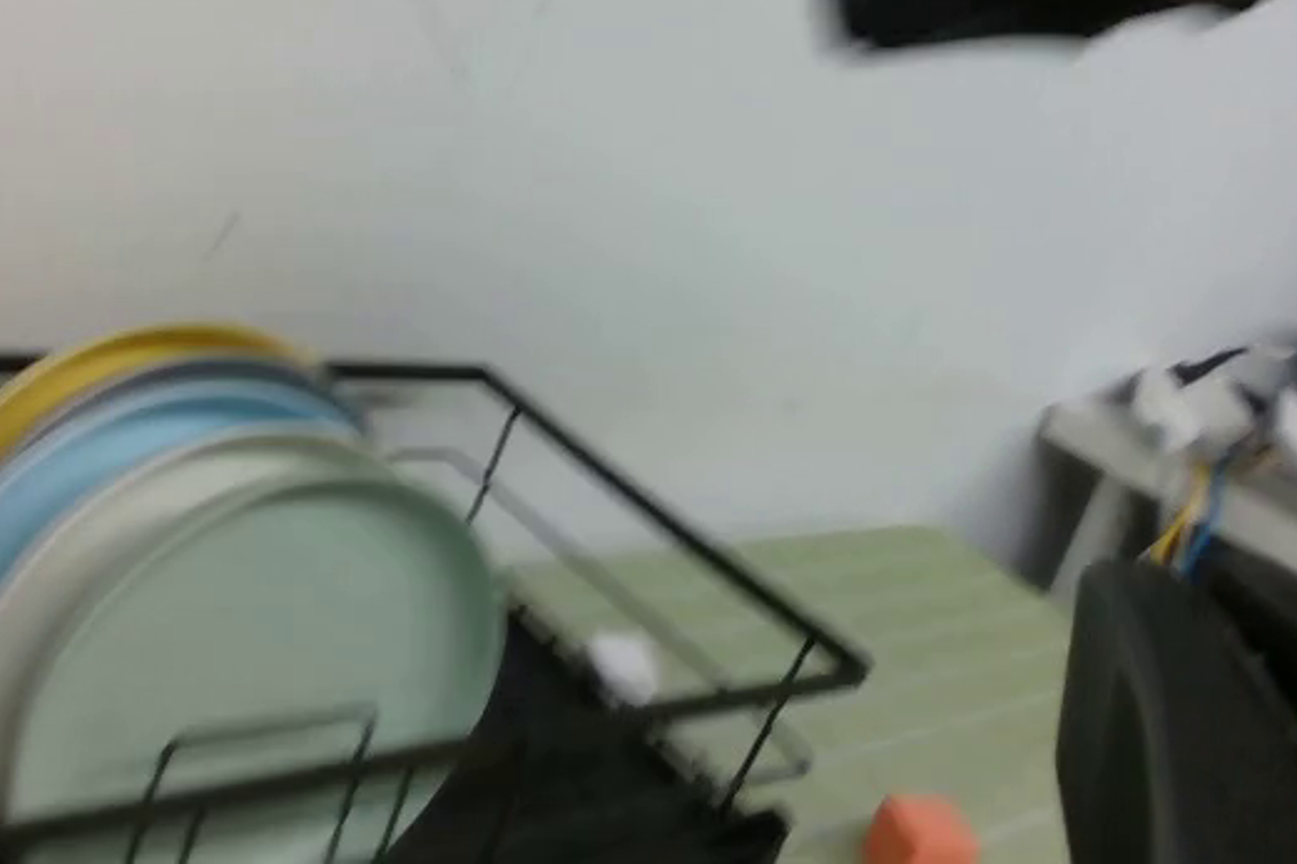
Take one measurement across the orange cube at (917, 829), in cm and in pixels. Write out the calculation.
True span: about 4.8 cm
Opposite edges: (870, 829), (969, 829)
Span in the image = 969 - 870 = 99 px
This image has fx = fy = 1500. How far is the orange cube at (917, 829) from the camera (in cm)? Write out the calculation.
Depth = focal length * true span / span in the image = 1500 * 4.8 / 99 = 72.7 cm
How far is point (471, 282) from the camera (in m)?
0.814
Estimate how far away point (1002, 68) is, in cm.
101.6
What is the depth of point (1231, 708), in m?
0.087
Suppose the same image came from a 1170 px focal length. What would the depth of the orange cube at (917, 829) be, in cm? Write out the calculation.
Depth = focal length * true span / span in the image = 1170 * 4.8 / 99 = 56.7 cm
